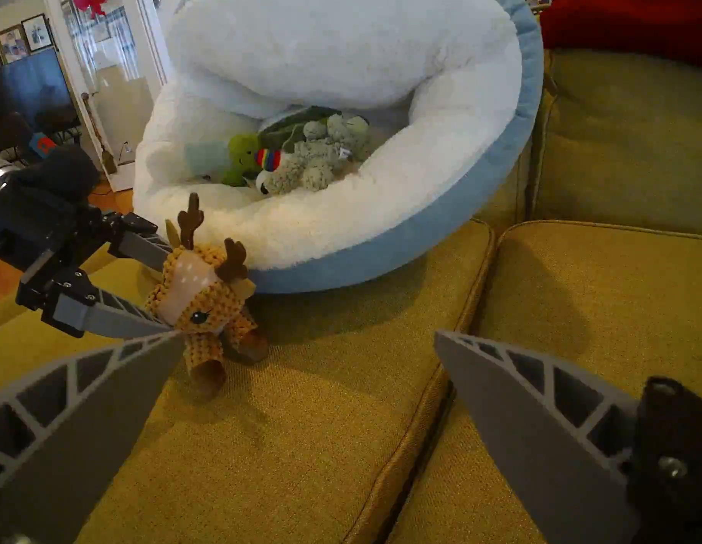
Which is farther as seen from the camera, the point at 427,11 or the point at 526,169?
the point at 526,169

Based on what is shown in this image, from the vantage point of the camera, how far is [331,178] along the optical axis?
0.337 meters

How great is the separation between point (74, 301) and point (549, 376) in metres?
0.270

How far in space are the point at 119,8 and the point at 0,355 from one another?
3.365m

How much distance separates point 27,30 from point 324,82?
191.92 inches

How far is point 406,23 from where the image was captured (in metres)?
0.269

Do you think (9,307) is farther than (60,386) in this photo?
Yes

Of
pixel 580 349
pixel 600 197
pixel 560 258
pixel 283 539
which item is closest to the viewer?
pixel 283 539

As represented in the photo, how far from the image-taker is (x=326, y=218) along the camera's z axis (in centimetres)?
30.3

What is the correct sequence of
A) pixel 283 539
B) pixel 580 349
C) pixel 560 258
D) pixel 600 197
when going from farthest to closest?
pixel 600 197 → pixel 560 258 → pixel 580 349 → pixel 283 539

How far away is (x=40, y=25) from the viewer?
9.676 feet

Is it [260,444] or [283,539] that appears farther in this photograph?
[260,444]

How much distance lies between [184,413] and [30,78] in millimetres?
4473

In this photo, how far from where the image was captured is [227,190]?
41.0 cm

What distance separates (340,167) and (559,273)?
24.6cm

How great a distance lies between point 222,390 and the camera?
0.313 m

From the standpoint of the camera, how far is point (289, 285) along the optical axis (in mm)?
344

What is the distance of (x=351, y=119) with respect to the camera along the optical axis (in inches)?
15.13

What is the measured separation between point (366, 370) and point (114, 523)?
22.1 centimetres

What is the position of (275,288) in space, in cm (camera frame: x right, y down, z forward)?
(-7.1, 1.7, 35.2)

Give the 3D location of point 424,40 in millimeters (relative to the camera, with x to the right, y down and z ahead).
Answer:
(61, -181, 275)

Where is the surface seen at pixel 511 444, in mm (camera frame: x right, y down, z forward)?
(34, 37, 79)

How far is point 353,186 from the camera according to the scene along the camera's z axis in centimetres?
30.8
